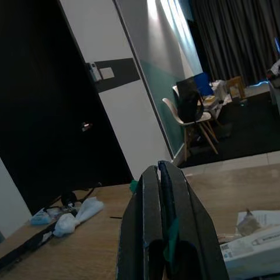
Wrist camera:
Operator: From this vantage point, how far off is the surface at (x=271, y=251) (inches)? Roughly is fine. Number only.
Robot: 11
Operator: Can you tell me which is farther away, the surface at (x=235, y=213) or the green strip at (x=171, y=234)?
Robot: surface at (x=235, y=213)
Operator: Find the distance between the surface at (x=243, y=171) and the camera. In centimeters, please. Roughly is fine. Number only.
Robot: 54
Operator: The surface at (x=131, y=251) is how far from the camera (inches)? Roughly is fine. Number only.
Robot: 3
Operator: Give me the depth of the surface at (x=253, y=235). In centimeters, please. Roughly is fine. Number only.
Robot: 30
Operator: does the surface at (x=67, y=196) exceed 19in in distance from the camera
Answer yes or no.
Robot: Yes
